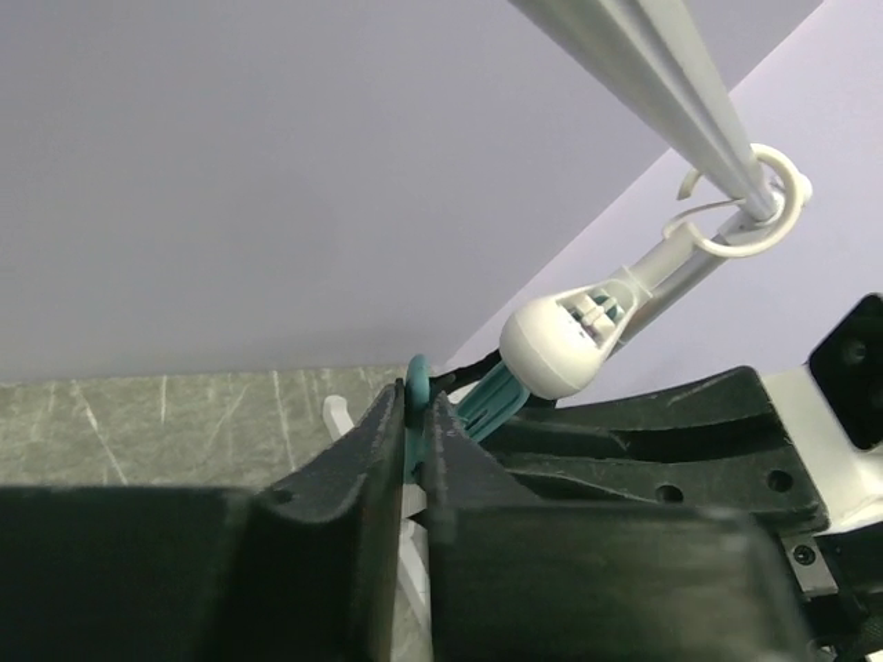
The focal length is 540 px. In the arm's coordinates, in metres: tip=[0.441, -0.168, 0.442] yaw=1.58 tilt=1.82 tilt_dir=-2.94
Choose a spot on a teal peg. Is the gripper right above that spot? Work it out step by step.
Teal peg: at (414, 379)
Where the gripper would land: below the picture
Error right in the picture ≈ -0.005 m
Error up in the picture ≈ -0.002 m
Picture right, in the arm's axes = (cos(yaw), sin(yaw)) = (cos(1.58), sin(1.58)) = (-0.009, 1.000)
Picture up, in the arm's axes = (-sin(yaw), cos(yaw)) = (-1.000, -0.009)
Move = error right × picture right + error up × picture up = -0.005 × (-0.009, 1.000) + (-0.002) × (-1.000, -0.009) = (0.002, -0.005) m
Target = tip + move = (0.441, -0.168) + (0.002, -0.005) = (0.443, -0.173) m
Distance to move = √(0.002² + (-0.005)²) = 0.005 m
Lined up (within 0.02 m)? 0.005 < 0.02, so yes
